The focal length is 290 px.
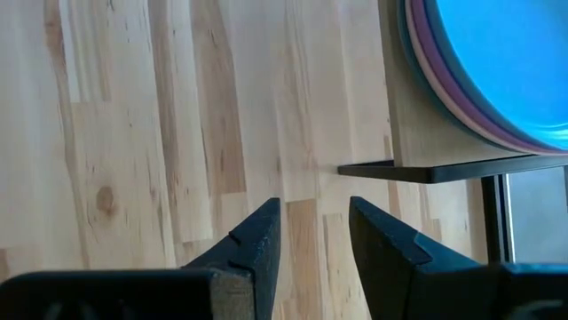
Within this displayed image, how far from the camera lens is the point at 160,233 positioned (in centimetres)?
32.2

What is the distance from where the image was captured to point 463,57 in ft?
0.500

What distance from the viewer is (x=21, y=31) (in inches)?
11.67

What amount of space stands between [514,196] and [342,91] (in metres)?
0.275

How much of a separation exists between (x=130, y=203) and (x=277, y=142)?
0.177m

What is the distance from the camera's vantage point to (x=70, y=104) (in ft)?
1.000

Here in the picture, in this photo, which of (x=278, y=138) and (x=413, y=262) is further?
(x=278, y=138)

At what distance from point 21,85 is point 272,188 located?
0.285m

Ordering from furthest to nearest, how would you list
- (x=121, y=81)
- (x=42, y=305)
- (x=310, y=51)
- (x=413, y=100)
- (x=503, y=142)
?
1. (x=310, y=51)
2. (x=121, y=81)
3. (x=413, y=100)
4. (x=503, y=142)
5. (x=42, y=305)

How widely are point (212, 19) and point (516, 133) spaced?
0.313 metres

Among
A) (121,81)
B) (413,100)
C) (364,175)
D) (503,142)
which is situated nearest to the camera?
(503,142)

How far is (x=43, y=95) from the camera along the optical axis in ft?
0.984

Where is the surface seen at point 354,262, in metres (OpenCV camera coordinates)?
(0.082, 0.128, 0.363)

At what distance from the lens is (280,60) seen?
1.132 ft

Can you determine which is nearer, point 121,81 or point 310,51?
point 121,81

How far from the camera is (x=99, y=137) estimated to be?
0.310 m

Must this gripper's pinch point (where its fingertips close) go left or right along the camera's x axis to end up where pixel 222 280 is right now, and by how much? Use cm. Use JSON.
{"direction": "left", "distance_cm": 1.9}

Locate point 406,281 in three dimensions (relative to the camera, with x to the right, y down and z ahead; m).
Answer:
(0.026, 0.027, 0.064)

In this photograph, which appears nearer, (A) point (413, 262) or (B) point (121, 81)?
(A) point (413, 262)

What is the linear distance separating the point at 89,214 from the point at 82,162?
2.25 inches

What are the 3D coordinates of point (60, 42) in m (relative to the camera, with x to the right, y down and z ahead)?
(-0.243, -0.126, 0.303)

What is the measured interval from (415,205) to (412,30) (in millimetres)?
262

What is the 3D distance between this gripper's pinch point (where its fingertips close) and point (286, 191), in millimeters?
239

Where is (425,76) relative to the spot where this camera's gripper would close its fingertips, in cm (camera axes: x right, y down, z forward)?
(7.5, -7.2, 7.1)

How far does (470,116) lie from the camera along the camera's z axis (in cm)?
17.1

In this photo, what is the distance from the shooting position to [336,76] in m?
0.358

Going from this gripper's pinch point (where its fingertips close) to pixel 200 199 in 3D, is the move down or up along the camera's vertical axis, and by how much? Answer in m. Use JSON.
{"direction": "down", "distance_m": 0.026}
